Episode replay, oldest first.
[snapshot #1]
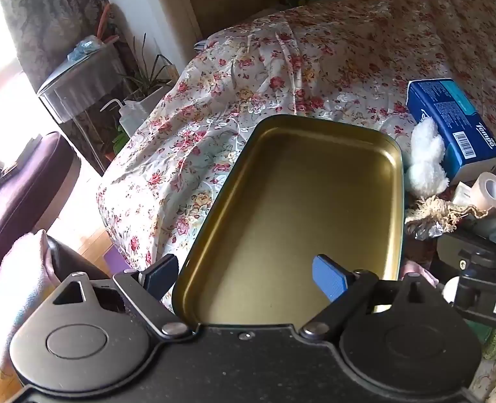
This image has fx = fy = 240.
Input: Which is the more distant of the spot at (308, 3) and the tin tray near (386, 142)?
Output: The spot at (308, 3).
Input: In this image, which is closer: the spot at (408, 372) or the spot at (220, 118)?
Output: It looks like the spot at (408, 372) is nearer.
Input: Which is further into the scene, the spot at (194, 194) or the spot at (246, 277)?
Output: The spot at (194, 194), it's more distant.
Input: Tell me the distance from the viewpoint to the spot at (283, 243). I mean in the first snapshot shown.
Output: About 26 cm from the camera.
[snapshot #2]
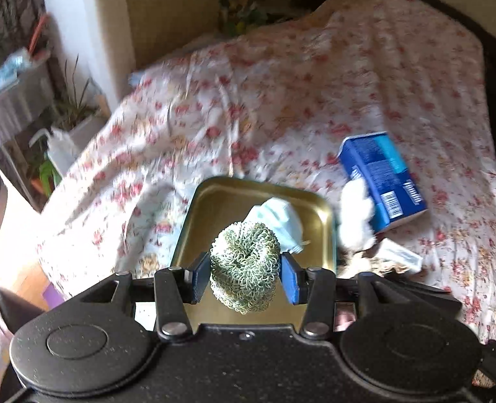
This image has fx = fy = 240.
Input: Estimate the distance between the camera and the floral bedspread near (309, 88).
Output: That's 48 cm.
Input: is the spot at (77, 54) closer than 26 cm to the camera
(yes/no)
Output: No
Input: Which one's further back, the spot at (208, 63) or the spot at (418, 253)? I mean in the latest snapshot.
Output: The spot at (208, 63) is the farther one.
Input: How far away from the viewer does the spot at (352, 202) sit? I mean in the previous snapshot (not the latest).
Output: 27 cm.
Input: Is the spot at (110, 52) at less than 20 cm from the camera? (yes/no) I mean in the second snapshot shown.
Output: No
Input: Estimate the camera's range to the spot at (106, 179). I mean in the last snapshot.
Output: 37 cm from the camera.
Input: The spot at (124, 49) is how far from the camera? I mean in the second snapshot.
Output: About 38 cm.
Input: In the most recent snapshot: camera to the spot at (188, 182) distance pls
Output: Approximately 38 cm.
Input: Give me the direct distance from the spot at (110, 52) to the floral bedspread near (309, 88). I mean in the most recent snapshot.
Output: Roughly 43 cm in a straight line.
